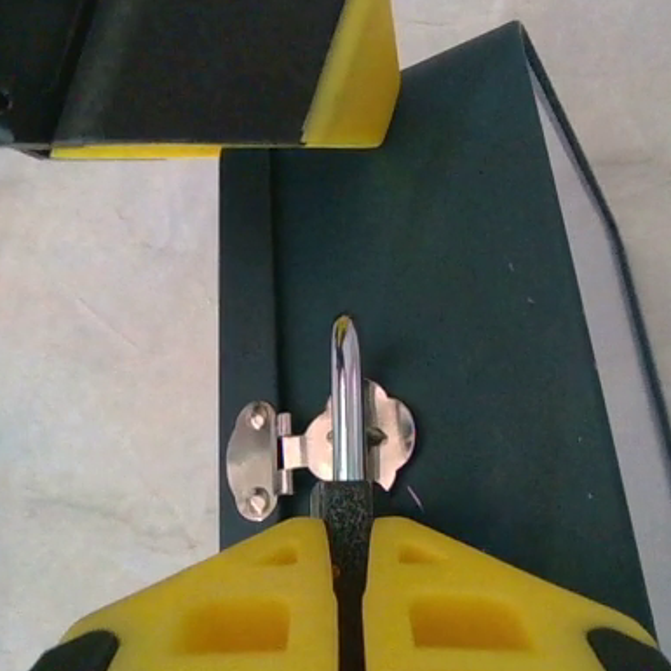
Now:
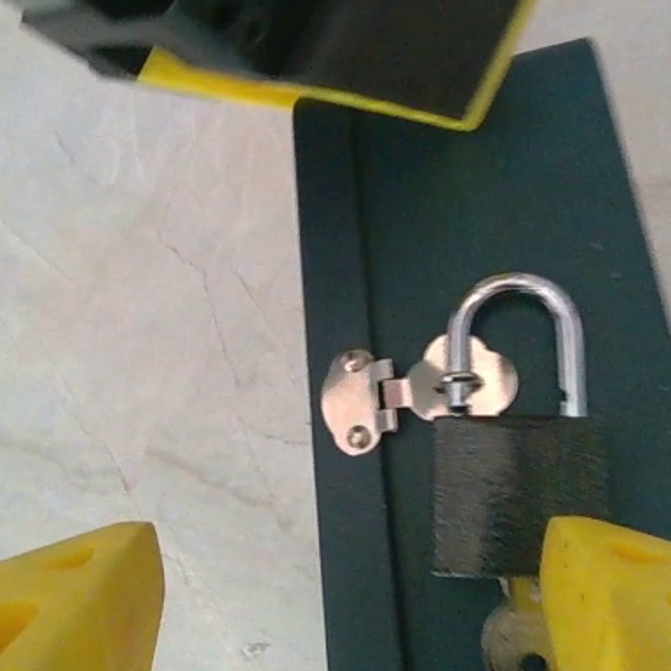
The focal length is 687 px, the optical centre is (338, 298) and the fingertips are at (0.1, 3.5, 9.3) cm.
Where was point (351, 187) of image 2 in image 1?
[268, 228]
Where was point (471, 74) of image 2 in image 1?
[299, 92]
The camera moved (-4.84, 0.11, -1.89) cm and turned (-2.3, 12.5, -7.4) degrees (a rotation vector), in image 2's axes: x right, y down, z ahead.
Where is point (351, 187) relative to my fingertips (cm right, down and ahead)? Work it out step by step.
In image 1: (268, 228)
Lens distortion: small
With the camera's turn undone = (268, 228) rotated by (2.3, -12.5, 7.4) degrees = (122, 177)
Parallax in x = 122 - 351 = -229 px
Pixels from centre = 122 - 338 = -216 px
Depth = (focal length · move right - pixels from centre · move ahead) / parallax = (687 · (-4.84) - (-216) · (-1.89)) / (-229) = (-3325.08 - 408.24) / (-229) = -3733.32 / (-229) = 16.3 cm
Right of the camera = (x - centre x) · depth / focal length = (351 - 338) · 16.3 / 687 = 0.3 cm
Down from the camera = (y - centre y) · depth / focal length = (187 - 298) · 16.3 / 687 = -2.6 cm
From the fingertips = (right, down, depth) - fingertips = (0.3, -2.6, 16.3) - (0.1, 3.5, 9.3) = (0.2, -6.1, 7.0) cm
Between the fingers? no
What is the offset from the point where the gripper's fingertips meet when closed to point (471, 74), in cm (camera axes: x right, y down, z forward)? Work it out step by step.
In image 1: (299, 92)
Lens distortion: small
With the camera's turn undone = (299, 92) rotated by (2.3, -12.5, 7.4) degrees = (174, 41)
Parallax in x = 174 - 471 = -297 px
Pixels from centre = 174 - 338 = -164 px
Depth = (focal length · move right - pixels from centre · move ahead) / parallax = (687 · (-4.84) - (-164) · (-1.89)) / (-297) = (-3325.08 - 309.96) / (-297) = -3635.04 / (-297) = 12.2 cm
Right of the camera = (x - centre x) · depth / focal length = (471 - 338) · 12.2 / 687 = 2.4 cm
Down from the camera = (y - centre y) · depth / focal length = (74 - 298) · 12.2 / 687 = -4.0 cm
From the fingertips = (right, down, depth) - fingertips = (2.4, -4.0, 12.2) - (0.1, 3.5, 9.3) = (2.3, -7.5, 2.9) cm
Between the fingers? no
